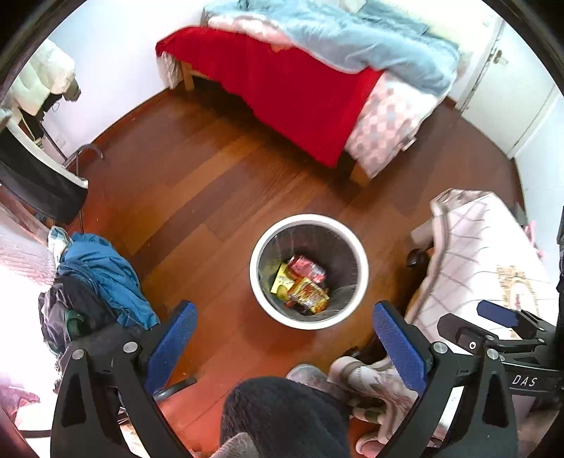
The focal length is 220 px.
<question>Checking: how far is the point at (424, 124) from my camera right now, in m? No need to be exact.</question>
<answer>Approximately 1.18 m.</answer>
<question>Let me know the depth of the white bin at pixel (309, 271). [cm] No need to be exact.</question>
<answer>Approximately 58 cm.</answer>
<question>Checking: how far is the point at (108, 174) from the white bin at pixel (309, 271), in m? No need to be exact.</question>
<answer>Approximately 1.16 m.</answer>
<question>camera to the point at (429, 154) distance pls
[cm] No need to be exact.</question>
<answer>Approximately 103 cm.</answer>
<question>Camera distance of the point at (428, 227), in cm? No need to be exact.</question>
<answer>Approximately 66 cm.</answer>
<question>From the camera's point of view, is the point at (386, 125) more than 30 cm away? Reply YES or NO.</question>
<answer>YES.</answer>
